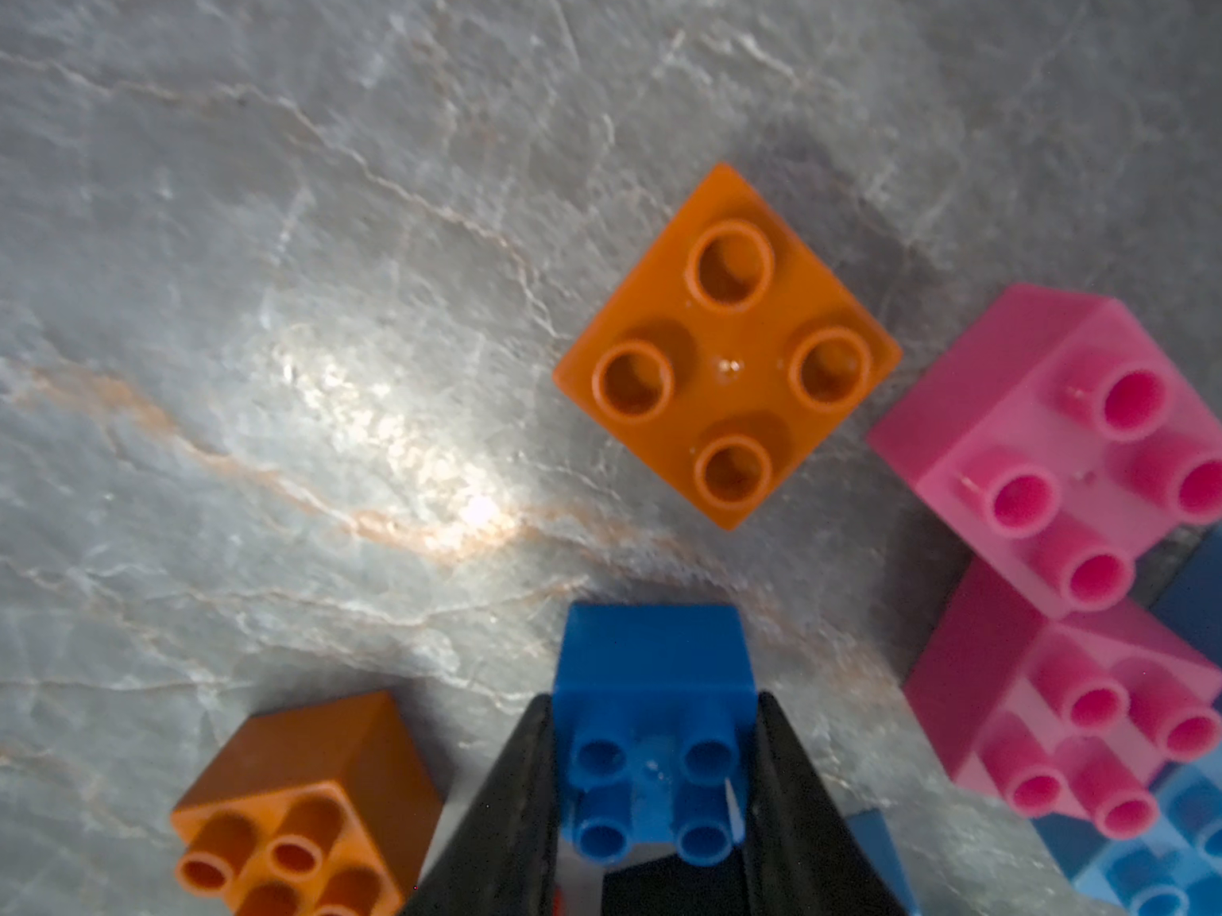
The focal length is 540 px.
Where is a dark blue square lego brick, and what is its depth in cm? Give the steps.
Location: (653, 695)
Endpoints: (556, 733), (751, 735)
Size in the image = √((751 - 556)² + (735 - 733)²) = 195 px
Actual size ≈ 3.1 cm
Depth = focal length × actual size / size in the image = 540 × 3.1 / 195 = 8.6 cm
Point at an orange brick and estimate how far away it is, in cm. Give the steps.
Location: (732, 351)
Endpoints: (629, 448), (815, 256)
Size in the image = √((815 - 629)² + (448 - 256)²) = 267 px
Actual size ≈ 3.1 cm
Depth = focal length × actual size / size in the image = 540 × 3.1 / 267 = 6.3 cm
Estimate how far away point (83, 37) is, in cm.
7.0
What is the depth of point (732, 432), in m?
0.066
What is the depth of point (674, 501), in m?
0.091
